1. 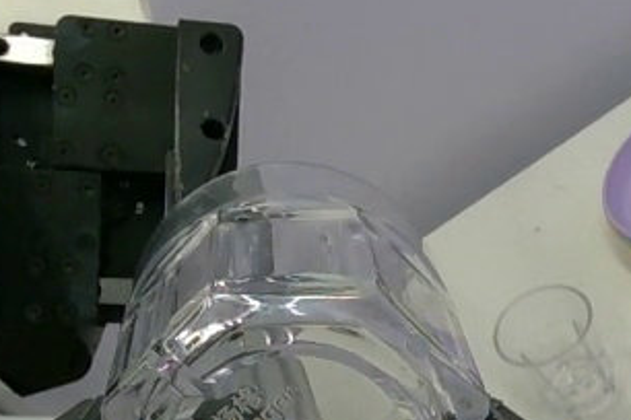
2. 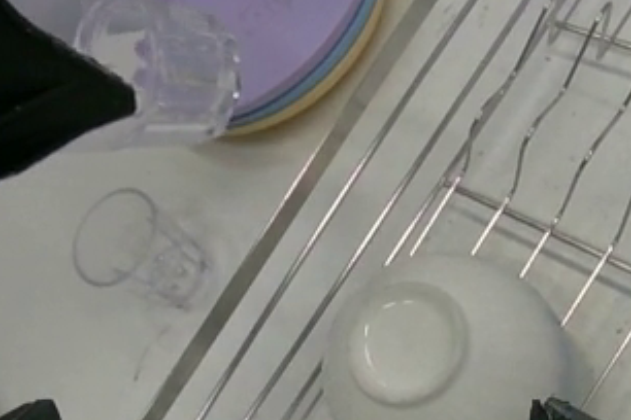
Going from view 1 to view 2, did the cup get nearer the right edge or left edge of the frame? left edge
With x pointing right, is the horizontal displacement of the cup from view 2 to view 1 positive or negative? positive
